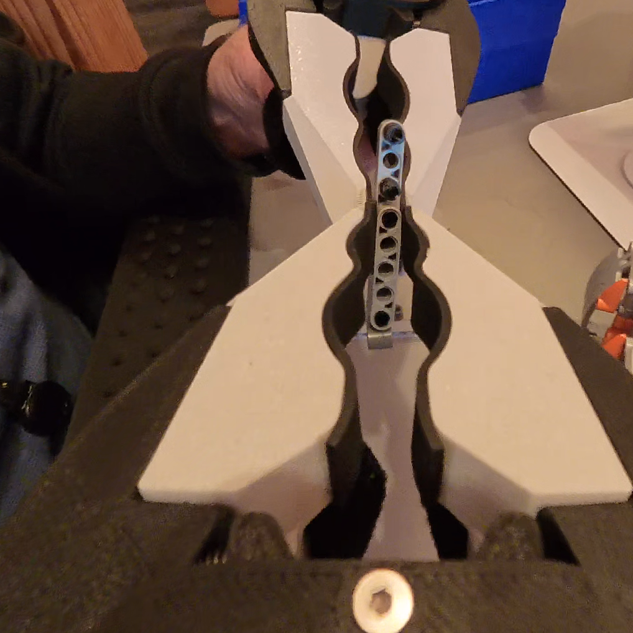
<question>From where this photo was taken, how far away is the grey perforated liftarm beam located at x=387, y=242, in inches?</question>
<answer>roughly 5.4in</answer>
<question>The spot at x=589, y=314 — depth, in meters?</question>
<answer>roughly 0.236m</answer>
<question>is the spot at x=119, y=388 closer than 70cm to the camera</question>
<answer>yes</answer>
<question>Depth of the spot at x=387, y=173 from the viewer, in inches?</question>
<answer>roughly 5.5in</answer>
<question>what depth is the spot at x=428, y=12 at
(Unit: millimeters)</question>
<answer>roughly 187mm</answer>
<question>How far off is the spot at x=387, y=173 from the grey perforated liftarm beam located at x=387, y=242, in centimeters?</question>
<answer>roughly 2.1cm</answer>
